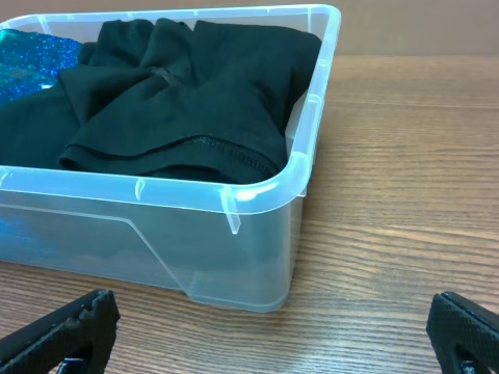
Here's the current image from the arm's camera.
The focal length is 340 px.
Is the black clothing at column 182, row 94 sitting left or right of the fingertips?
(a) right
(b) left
b
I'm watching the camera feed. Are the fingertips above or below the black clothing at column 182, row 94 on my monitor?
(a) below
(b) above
a
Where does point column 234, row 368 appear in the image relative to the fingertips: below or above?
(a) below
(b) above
a
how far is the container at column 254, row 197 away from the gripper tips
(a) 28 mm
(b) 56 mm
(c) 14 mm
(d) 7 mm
b
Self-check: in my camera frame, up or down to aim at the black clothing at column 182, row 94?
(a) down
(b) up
b
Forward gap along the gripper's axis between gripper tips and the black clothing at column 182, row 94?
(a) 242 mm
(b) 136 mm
b
